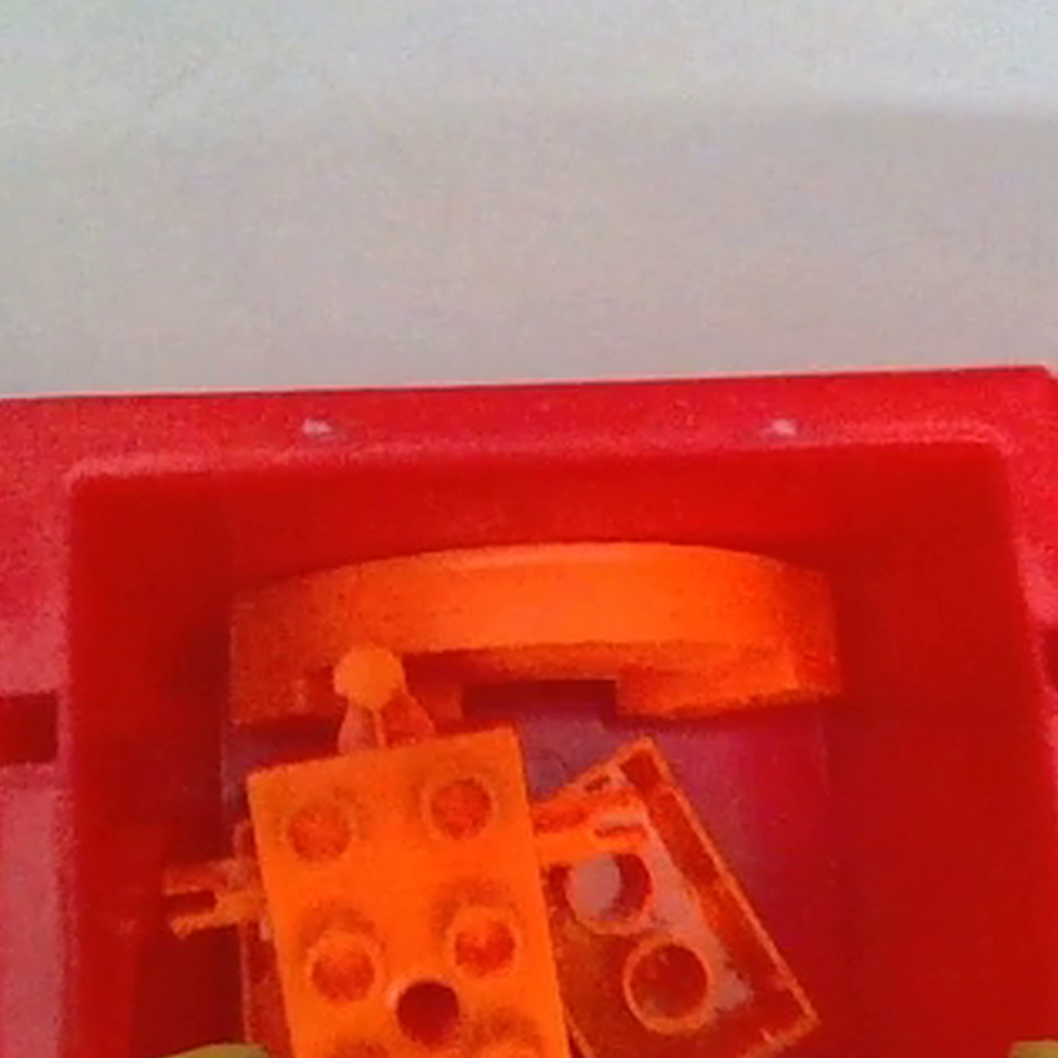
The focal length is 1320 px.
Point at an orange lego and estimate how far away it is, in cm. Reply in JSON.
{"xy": [694, 627], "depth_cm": 17.7}
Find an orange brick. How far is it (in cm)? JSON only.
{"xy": [396, 852], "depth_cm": 16.5}
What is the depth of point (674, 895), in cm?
19.4
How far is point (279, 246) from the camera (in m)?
0.22
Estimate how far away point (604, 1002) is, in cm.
18.9
